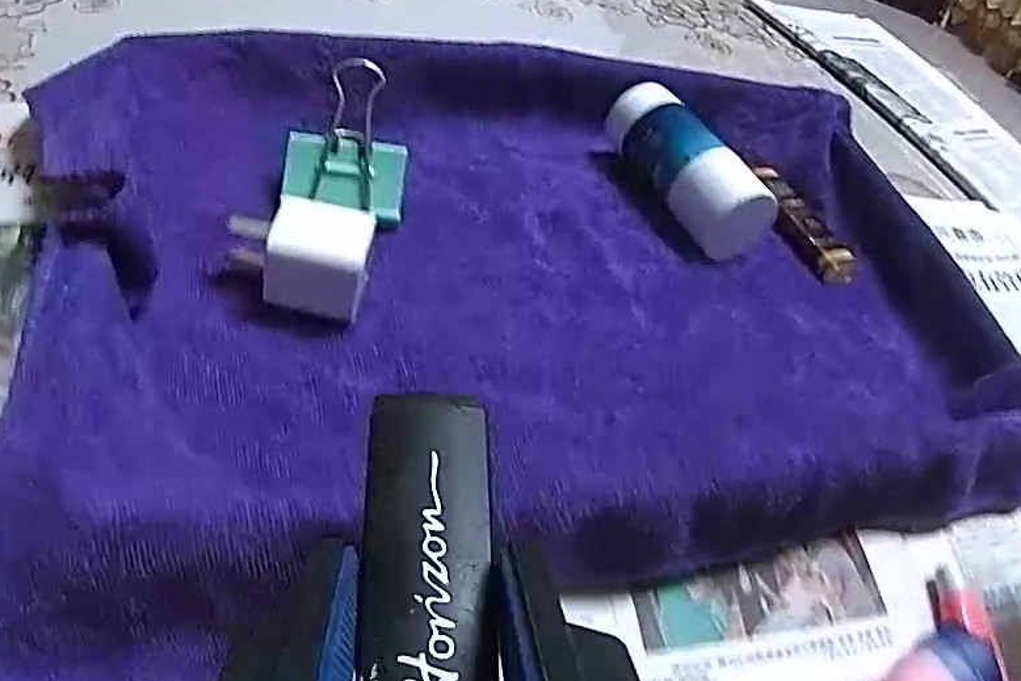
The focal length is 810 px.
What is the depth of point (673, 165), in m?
0.30
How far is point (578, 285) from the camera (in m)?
0.27
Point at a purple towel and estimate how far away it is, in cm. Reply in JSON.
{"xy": [681, 411], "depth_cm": 24.7}
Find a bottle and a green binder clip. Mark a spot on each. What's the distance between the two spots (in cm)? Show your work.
Bottle: pixel (710, 192), depth: about 28.3 cm
Green binder clip: pixel (339, 168), depth: about 26.9 cm
Gap across the image: about 13.6 cm
Depth gap = 28.3 - 26.9 = 1.4 cm
Distance = sqrt(gap across the image^2 + depth gap^2) = sqrt(13.6^2 + 1.4^2) = 13.7 cm
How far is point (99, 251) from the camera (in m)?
0.20
